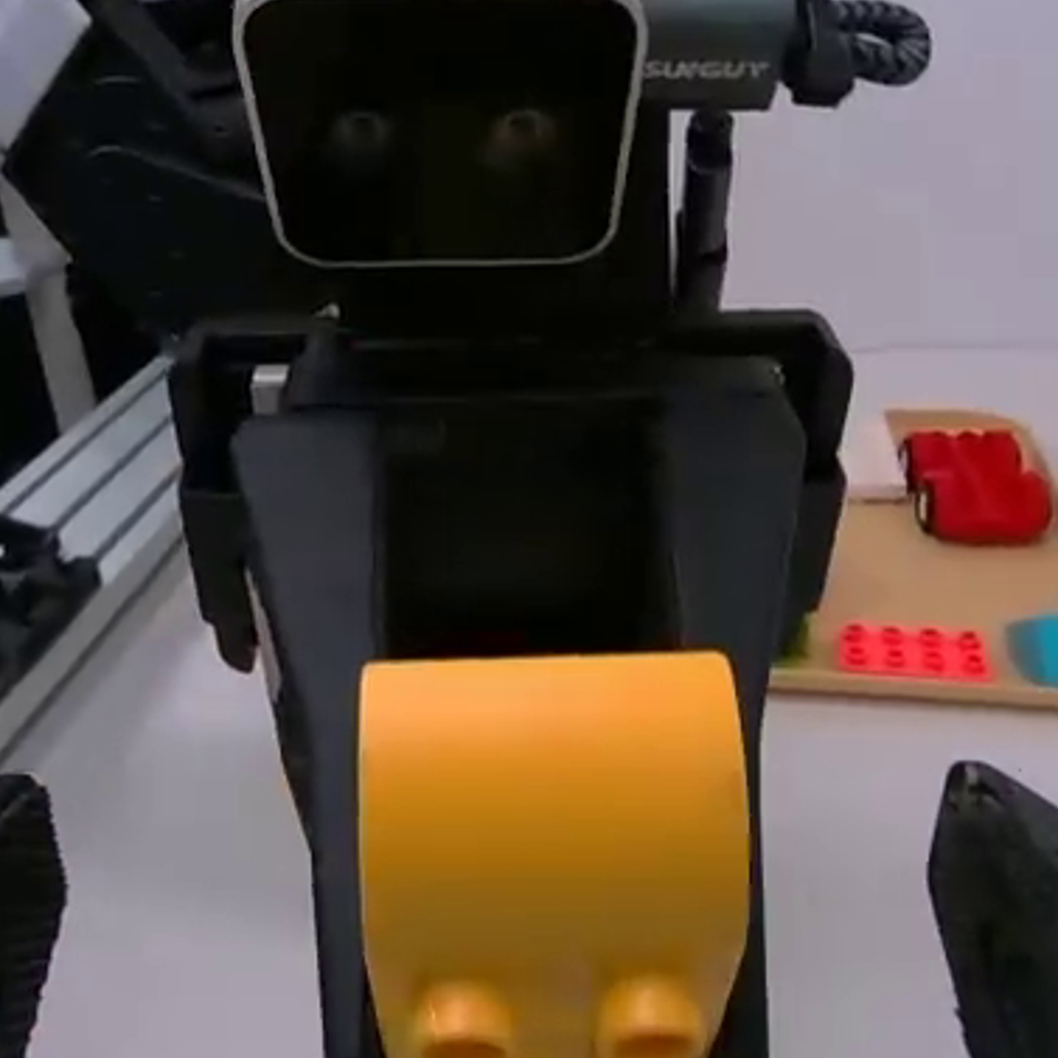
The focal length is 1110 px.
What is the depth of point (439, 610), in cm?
17.0
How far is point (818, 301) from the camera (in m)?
0.791
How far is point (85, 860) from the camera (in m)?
0.431
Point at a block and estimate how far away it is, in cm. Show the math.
Location: (557, 837)
Edges: (360, 868), (747, 868)
Apparent size = 747 − 360 = 387 px
True size ≈ 3.1 cm
Distance from the camera = focal length × true size / apparent size = 1110 × 3.1 / 387 = 8.9 cm
